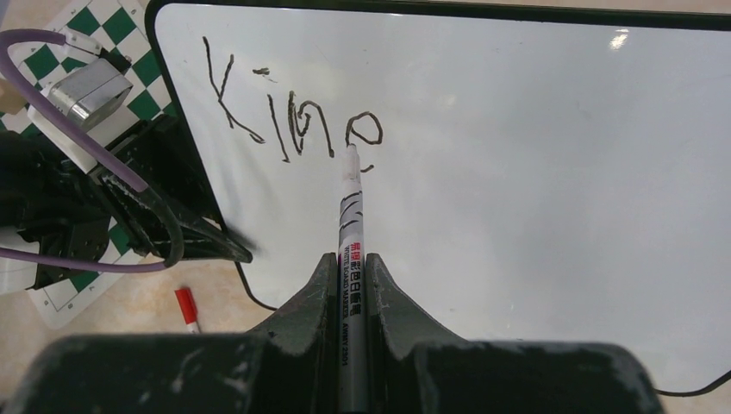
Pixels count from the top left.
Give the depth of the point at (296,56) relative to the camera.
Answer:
It's 197 mm away.
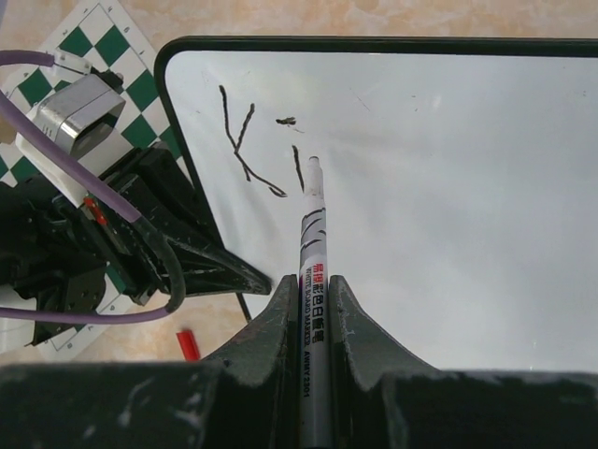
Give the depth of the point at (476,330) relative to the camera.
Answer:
It's 259 mm away.
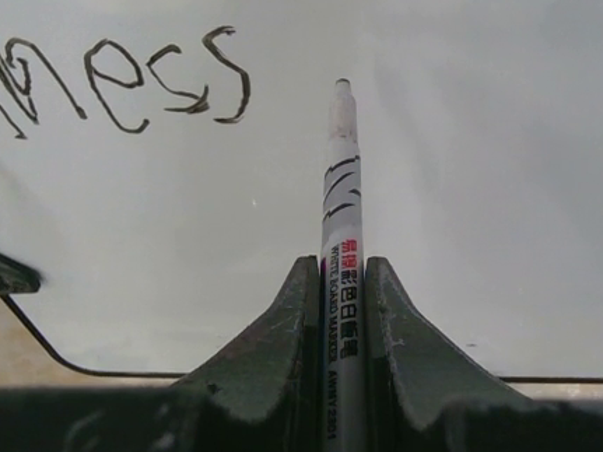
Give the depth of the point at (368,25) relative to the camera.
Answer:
It's 205 mm away.
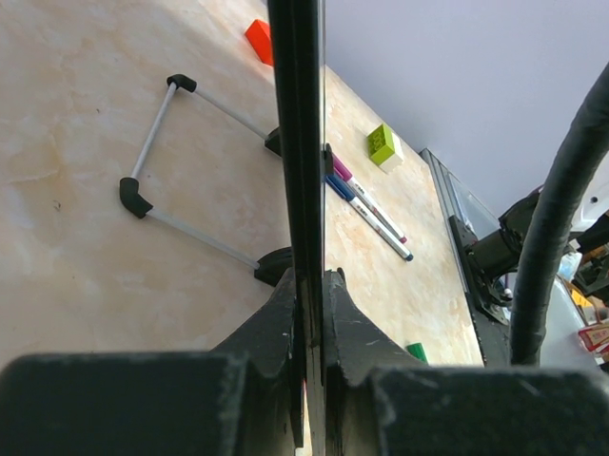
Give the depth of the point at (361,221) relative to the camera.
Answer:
It's 452 mm away.
